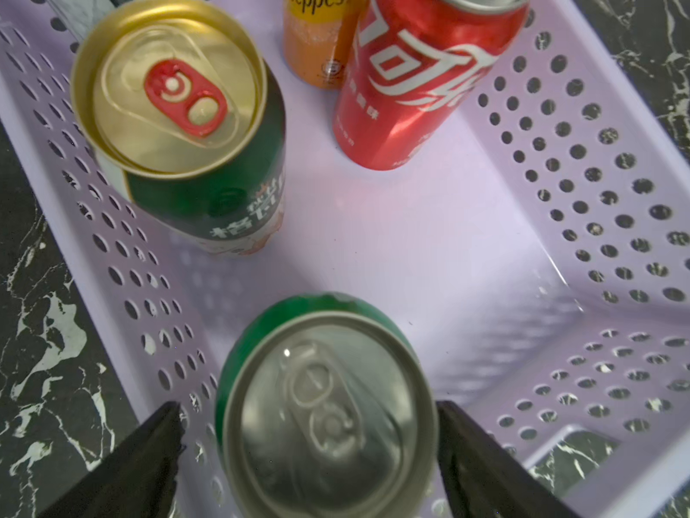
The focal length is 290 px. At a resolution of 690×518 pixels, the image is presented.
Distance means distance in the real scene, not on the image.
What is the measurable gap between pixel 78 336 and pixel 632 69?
469 mm

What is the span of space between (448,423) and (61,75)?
9.92 inches

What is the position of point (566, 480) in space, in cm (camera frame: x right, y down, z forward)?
(14.2, 13.5, 21.2)

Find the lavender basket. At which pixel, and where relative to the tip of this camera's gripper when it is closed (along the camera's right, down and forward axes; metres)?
[578,201], offset (0.155, -0.082, 0.103)

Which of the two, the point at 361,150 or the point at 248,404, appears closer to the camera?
the point at 248,404

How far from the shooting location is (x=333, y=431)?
0.077 metres

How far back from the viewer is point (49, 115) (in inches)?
4.57

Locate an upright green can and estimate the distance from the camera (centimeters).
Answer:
(322,417), 7.7 centimeters

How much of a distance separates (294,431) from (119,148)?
87 millimetres

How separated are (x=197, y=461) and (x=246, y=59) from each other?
13.2 centimetres

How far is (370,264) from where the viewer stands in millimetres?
201

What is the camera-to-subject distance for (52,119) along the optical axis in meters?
0.116

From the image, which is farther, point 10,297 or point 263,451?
point 10,297

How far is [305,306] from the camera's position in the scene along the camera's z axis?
0.083m

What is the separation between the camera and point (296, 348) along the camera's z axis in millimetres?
78

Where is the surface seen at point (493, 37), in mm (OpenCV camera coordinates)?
(54, -76, 112)

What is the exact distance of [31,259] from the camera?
0.516 ft

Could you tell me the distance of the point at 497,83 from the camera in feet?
0.663

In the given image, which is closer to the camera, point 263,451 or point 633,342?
point 263,451
